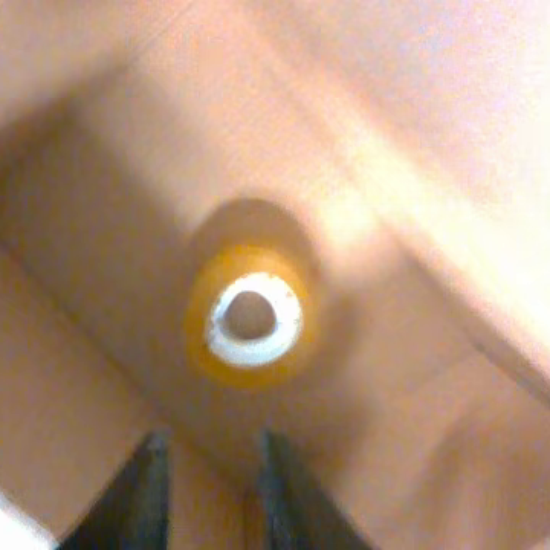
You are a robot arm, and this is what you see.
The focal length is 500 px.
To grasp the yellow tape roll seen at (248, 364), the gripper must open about 5.8 cm.
